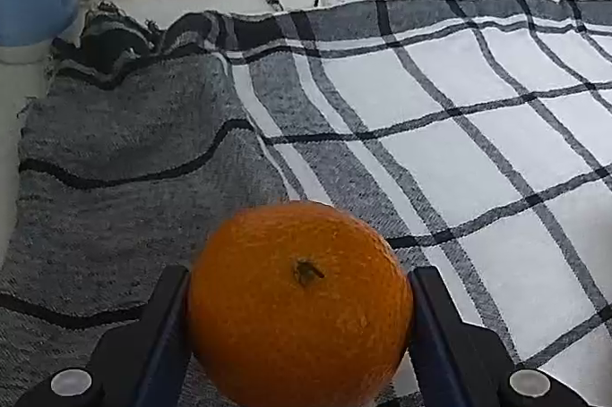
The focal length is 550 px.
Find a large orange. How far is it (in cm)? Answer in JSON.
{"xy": [297, 300], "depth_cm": 9.3}
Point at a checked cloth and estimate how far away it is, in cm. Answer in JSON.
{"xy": [547, 150], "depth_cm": 26.0}
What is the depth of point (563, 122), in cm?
27.8
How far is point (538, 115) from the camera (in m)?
0.28
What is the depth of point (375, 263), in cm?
10.2
